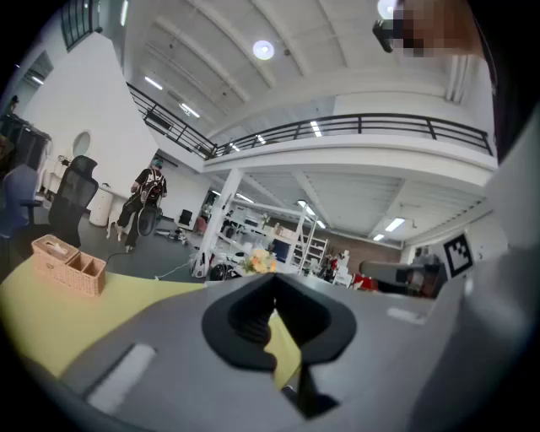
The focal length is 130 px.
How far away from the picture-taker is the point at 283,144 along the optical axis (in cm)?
228.8

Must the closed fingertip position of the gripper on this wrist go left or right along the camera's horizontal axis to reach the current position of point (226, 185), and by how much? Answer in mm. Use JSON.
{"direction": "left", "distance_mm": 1154}

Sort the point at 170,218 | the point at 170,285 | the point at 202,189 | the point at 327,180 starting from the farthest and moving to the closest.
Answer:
the point at 202,189, the point at 170,218, the point at 327,180, the point at 170,285

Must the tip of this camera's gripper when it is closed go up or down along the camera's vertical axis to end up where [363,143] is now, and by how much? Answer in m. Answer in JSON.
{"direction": "up", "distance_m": 1.012}

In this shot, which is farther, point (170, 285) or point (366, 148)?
point (366, 148)

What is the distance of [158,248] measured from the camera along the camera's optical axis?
2.10 metres

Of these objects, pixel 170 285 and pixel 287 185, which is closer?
pixel 170 285

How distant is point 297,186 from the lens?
3.85m

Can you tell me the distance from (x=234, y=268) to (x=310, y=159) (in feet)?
7.67

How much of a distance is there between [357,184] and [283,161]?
1.73 metres

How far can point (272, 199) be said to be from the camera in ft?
17.07

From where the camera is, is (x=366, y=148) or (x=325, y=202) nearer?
(x=366, y=148)

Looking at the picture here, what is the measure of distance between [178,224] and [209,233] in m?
3.41

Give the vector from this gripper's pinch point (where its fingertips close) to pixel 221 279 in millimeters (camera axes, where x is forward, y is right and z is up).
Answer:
(1643, -788, -1000)

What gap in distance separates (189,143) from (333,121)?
4.86 m

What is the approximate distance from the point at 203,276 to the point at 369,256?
736.2 centimetres

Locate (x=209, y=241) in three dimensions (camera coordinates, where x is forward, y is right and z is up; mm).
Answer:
(2778, -1466, -709)

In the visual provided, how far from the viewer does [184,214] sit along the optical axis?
201.04 inches

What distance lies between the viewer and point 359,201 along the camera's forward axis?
312.7 centimetres

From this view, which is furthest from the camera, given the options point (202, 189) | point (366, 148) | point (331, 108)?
point (202, 189)

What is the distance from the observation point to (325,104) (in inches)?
129.83

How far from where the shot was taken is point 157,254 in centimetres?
187.7

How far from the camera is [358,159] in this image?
1.51 metres

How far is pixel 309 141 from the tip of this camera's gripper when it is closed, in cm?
233.7

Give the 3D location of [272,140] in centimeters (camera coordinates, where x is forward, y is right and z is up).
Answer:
(328.0, 2.7, 199.2)

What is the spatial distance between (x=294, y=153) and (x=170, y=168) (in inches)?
195.36

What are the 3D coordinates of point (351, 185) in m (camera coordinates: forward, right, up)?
(2.611, 1.819, 0.609)
